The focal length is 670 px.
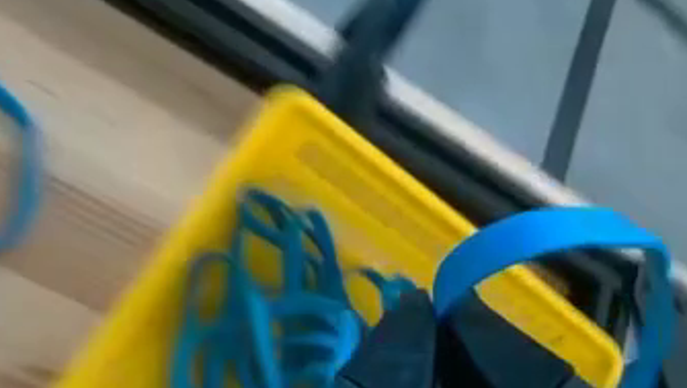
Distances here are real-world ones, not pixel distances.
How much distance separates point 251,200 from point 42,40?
0.294ft

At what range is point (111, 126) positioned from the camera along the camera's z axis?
235 millimetres

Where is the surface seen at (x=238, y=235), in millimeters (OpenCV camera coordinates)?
(-36, 14, 232)

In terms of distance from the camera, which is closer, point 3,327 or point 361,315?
point 3,327

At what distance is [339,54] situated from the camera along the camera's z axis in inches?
9.96

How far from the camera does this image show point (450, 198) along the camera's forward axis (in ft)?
0.881

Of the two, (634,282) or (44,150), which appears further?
(634,282)

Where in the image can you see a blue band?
(552, 243)

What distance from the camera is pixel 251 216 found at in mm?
231

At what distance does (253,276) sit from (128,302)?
0.231ft

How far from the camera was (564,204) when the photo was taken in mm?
297

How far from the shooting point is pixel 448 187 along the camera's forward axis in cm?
26.6

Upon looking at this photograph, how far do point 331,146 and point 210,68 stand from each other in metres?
0.072

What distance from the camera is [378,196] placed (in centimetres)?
22.1

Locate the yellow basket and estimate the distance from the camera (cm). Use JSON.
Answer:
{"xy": [325, 204], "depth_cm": 23.4}

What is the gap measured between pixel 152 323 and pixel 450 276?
0.147 meters

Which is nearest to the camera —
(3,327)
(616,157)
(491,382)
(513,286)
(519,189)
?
(491,382)

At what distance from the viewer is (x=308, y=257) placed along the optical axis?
233 mm

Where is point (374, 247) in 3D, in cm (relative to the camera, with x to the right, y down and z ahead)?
(1.2, 1.9, 24.1)
